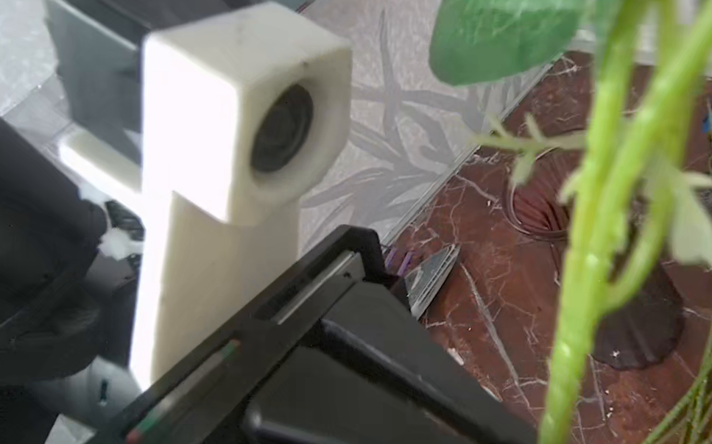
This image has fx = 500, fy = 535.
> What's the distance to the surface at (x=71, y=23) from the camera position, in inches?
It's about 3.6 inches away.
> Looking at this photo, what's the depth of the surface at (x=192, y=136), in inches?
Roughly 3.5 inches from the viewpoint.
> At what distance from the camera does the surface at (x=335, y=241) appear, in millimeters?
Depth: 168 millimeters.
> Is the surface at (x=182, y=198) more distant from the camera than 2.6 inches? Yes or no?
Yes.
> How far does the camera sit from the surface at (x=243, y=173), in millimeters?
Depth: 90 millimeters.
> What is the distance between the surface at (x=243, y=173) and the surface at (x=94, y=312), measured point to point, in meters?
Close to 0.110 meters.
